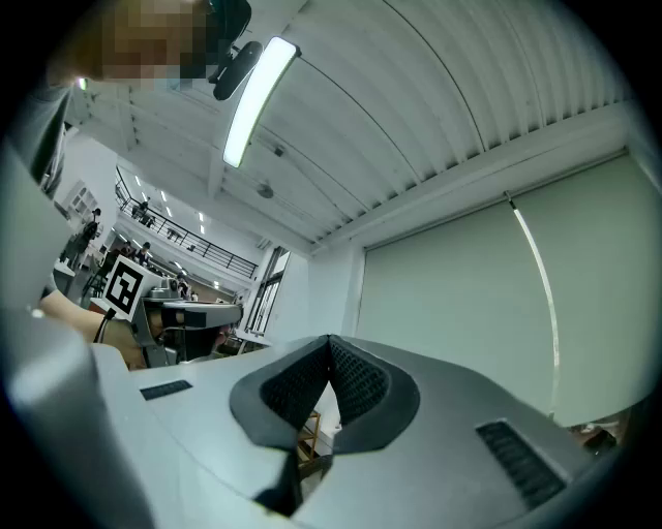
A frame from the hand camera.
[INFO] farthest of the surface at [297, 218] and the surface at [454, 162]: the surface at [297, 218]
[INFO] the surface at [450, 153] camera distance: 1.053 m
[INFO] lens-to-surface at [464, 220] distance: 1.175 m
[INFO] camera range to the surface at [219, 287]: 6.018 m
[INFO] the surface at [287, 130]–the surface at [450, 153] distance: 1.557 m
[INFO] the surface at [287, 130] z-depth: 1.217 m
